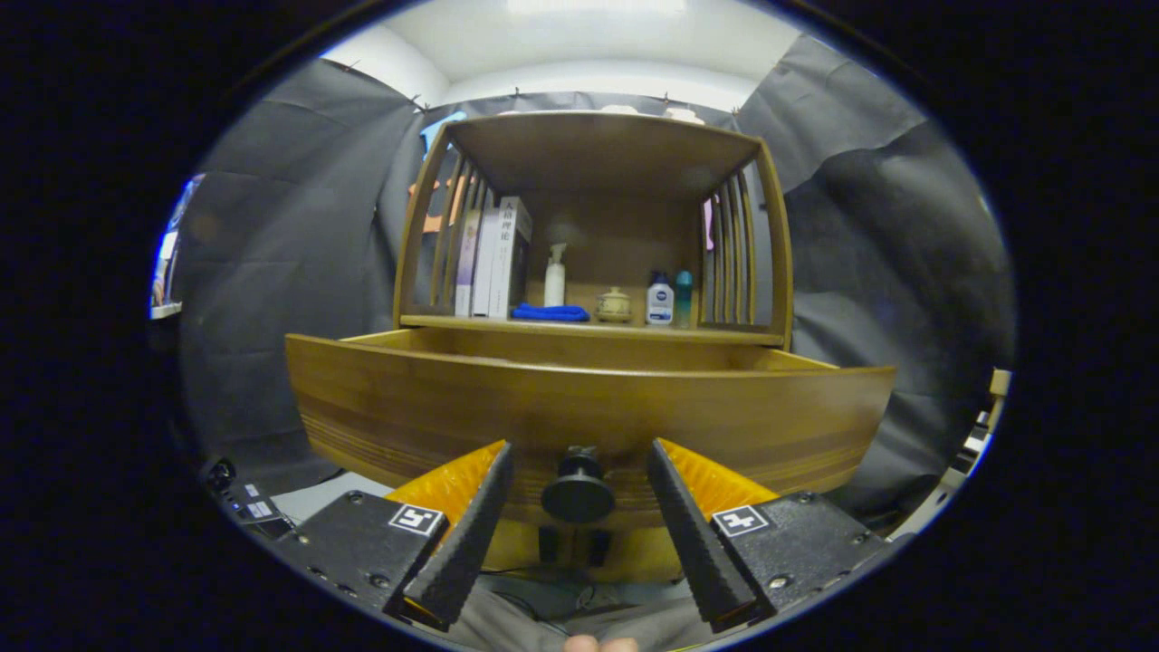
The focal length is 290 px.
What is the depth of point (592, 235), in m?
0.673
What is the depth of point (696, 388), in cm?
14.1
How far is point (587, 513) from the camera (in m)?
0.111
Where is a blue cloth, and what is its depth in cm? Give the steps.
Position in the image: (565, 313)
Opposite edges: (514, 310), (588, 315)
Size in the image = √((588 − 514)² + (315 − 310)²) = 74 px
Actual size ≈ 14.0 cm
Depth = focal length × actual size / size in the image = 290 × 14.0 / 74 = 54.9 cm
